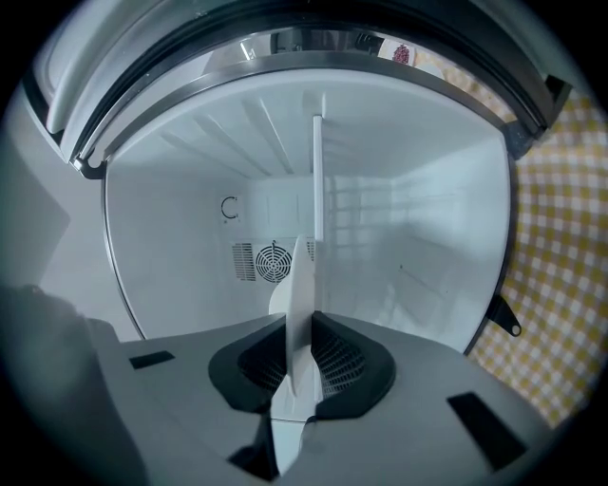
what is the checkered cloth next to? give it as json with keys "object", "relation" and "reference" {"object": "checkered cloth", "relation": "next to", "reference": "white open container"}
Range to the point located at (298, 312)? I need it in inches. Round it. 4 inches
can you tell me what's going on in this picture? a gripper is reaching into an open, empty white container that looks like a small cooler or mini fridge, with a yellow and white checkered cloth beside it.
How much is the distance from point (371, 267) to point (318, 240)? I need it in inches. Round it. 8 inches
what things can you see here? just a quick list white cooler box, divider, vent, checkered cloth, gripper
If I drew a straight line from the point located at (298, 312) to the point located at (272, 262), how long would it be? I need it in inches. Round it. 8 inches
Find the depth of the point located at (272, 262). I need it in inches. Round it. 11 inches
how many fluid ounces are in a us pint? there are 16 fluid ounces in a us pint.
